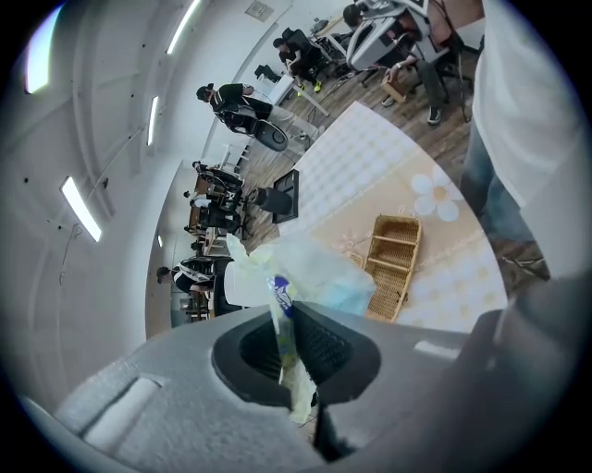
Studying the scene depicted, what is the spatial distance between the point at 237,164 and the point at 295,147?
3865 mm

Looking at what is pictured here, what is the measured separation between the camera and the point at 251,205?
3310mm

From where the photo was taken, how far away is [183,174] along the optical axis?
4112 mm

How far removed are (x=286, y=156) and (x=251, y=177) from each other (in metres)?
1.617

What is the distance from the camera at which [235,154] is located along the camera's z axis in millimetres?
4355

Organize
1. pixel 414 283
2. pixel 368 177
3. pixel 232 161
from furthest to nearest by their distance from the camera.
1. pixel 232 161
2. pixel 368 177
3. pixel 414 283

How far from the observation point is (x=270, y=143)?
157.4 cm

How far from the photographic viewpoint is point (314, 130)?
5.586 feet

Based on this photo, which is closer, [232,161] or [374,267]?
[374,267]

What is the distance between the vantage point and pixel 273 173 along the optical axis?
9.012 feet

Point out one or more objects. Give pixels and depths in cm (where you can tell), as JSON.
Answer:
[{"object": "holder", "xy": [395, 259], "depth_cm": 37.3}, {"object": "tissue pack", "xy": [318, 269]}]

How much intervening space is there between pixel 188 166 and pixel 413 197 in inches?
240.51

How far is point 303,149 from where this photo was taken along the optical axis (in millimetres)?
1954

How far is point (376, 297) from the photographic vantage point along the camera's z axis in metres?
0.400

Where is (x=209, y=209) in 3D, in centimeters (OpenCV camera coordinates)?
(-157.8, -49.8, 242.1)

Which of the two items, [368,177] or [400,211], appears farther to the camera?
[368,177]

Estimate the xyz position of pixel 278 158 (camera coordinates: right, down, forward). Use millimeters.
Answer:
(-281, -1580, 2656)

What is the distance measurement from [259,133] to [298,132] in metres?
1.109
